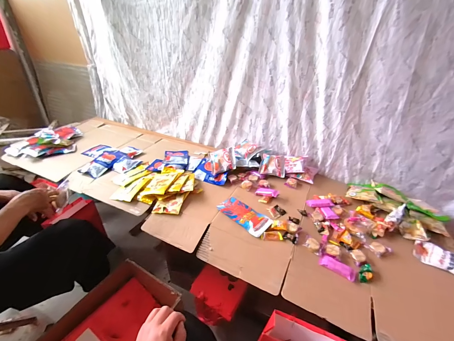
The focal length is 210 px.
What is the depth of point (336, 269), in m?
0.624
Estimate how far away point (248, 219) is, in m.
0.762
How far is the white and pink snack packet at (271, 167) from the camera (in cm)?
97.9
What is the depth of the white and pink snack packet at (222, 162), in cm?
96.3
